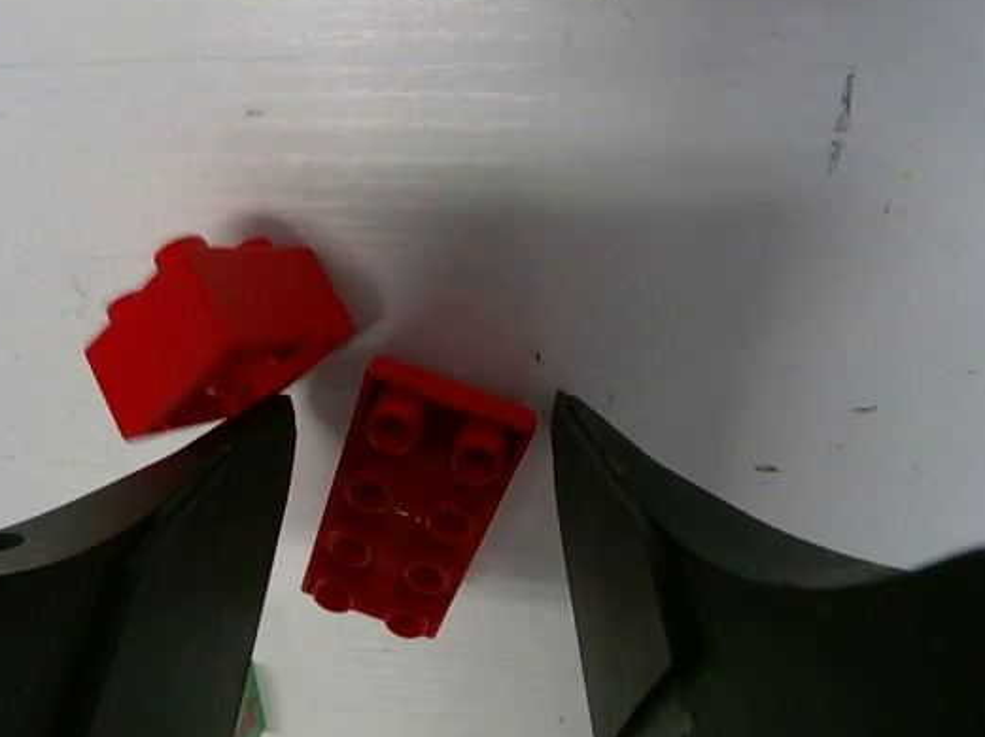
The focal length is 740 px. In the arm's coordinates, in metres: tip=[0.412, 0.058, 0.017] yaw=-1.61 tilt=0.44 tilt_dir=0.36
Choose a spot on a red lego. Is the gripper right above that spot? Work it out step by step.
Red lego: pixel (435, 446)
Going straight down, the gripper lands at: (422, 412)
Offset right in the picture ≈ 0.005 m
Offset up in the picture ≈ 0.002 m
Picture right, in the arm's axes = (cos(yaw), sin(yaw)) = (cos(-1.61), sin(-1.61)) = (-0.039, -0.999)
Picture up, in the arm's axes = (-sin(yaw), cos(yaw)) = (0.999, -0.039)
Move = offset right · picture right + offset up · picture up = 0.005 · (-0.039, -0.999) + 0.002 · (0.999, -0.039) = (0.002, -0.005) m
New position = tip + move = (0.412, 0.058) + (0.002, -0.005) = (0.414, 0.053) m
Length of the move = √(0.002² + (-0.005)²) = 0.005 m
Lined up (within 0.02 m)? 0.005 < 0.02, so yes
